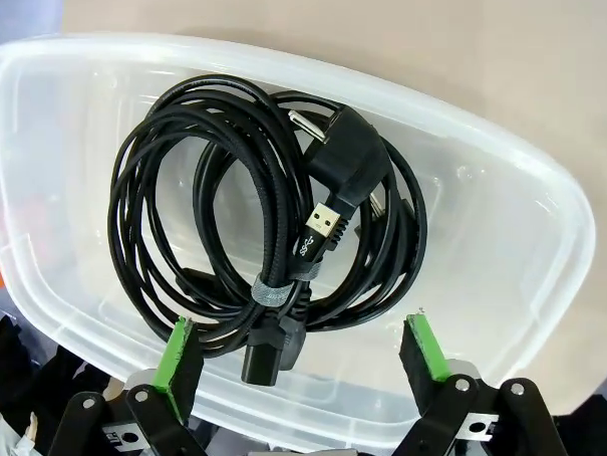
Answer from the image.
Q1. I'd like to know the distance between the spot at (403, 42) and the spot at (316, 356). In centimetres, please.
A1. 23.7 centimetres.

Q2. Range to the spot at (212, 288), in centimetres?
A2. 25.1 centimetres.

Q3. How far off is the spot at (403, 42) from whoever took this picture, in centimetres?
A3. 19.8 centimetres.

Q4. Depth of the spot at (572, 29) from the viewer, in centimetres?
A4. 16.3 centimetres.

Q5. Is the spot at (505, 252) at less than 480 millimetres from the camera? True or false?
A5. True.

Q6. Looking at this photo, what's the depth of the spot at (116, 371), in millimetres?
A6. 213 millimetres.

